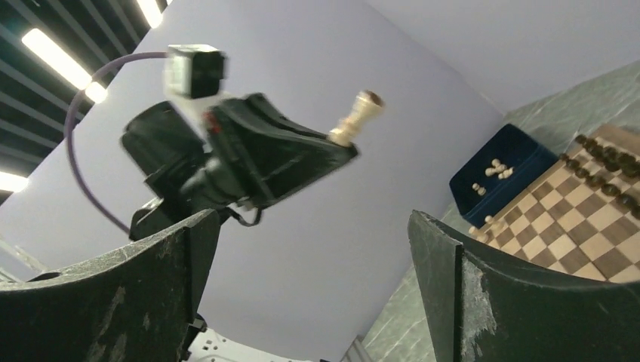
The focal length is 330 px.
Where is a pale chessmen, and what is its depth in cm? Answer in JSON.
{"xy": [367, 108], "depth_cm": 23.6}
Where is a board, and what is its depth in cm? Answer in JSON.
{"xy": [572, 231], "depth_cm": 41.5}
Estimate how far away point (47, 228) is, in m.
0.755
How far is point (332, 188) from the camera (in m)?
0.815
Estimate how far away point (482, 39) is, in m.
0.738
